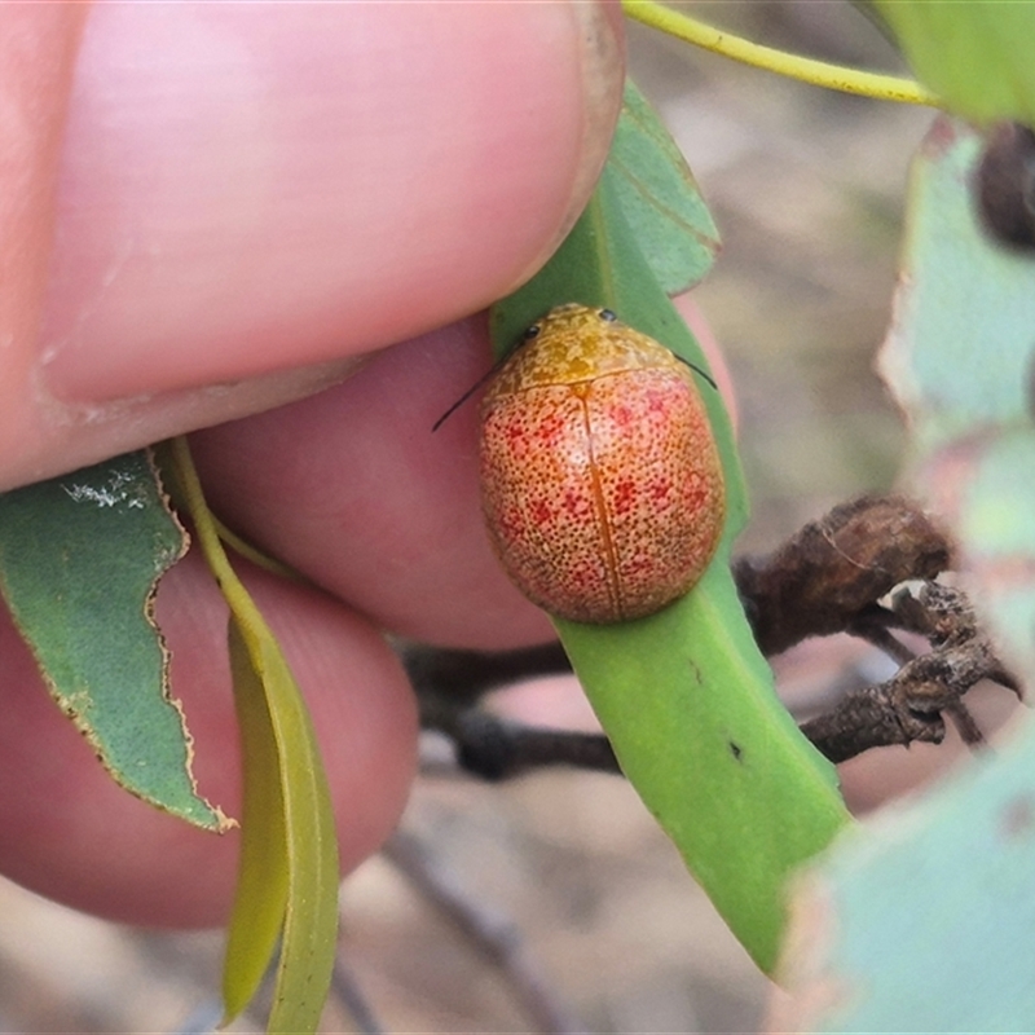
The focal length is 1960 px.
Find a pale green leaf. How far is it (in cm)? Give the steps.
Pixel: (254, 842)
Edges: (234, 621), (234, 1017)
Size in pixels = 1017 - 621 = 396 px
True size ≈ 1.2 cm
Depth = focal length · true size / size in pixels = 1960 · 1.2 / 396 = 5.9 cm
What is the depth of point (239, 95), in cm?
5.1
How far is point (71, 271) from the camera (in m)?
0.05
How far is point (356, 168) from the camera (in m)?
0.05
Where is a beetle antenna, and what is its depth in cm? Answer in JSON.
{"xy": [465, 397], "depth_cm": 6.8}
